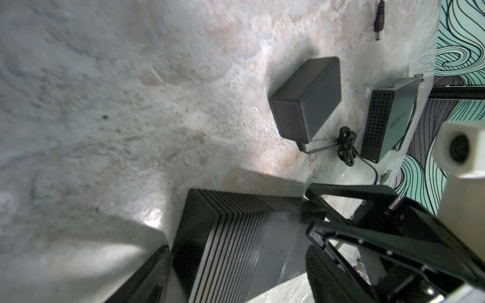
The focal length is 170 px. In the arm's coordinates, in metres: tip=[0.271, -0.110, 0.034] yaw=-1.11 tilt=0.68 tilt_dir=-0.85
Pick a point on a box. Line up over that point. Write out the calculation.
Box: pixel (230, 210)
Where the gripper would land: (237, 253)
Offset right in the picture ≈ -0.002 m
Offset up in the picture ≈ 0.025 m
Picture right, in the arm's axes = (cos(yaw), sin(yaw)) = (cos(-1.11), sin(-1.11)) = (0.445, -0.896)
Picture up, in the arm's axes = (-sin(yaw), cos(yaw)) = (0.896, 0.445)
Move = offset right × picture right + offset up × picture up = -0.002 × (0.445, -0.896) + 0.025 × (0.896, 0.445) = (0.022, 0.013) m
Target = tip + move = (0.271, -0.110) + (0.022, 0.013) = (0.293, -0.097) m
Length of the move = √(0.022² + 0.013²) = 0.026 m
Lined up to begin with (within 0.02 m)? 0.026 ≥ 0.02, so no
